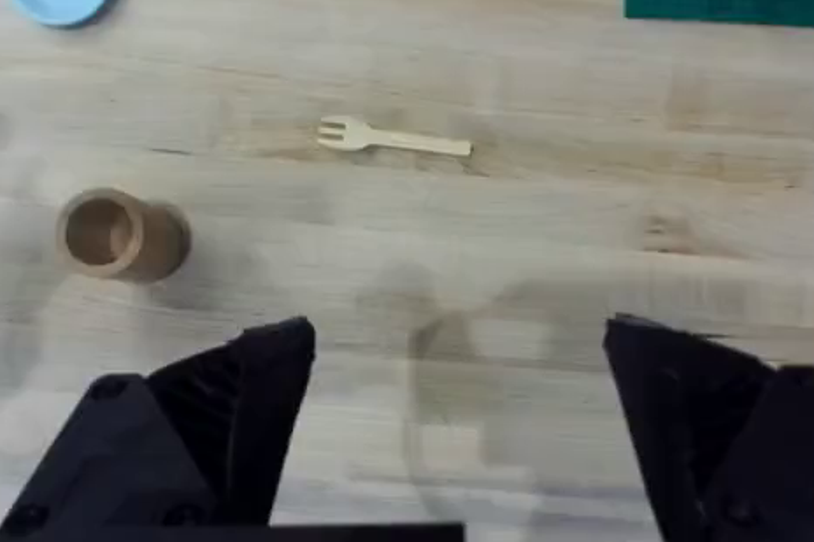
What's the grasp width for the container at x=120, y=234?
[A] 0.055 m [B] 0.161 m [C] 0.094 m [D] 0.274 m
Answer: A
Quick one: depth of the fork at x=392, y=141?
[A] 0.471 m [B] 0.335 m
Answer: A
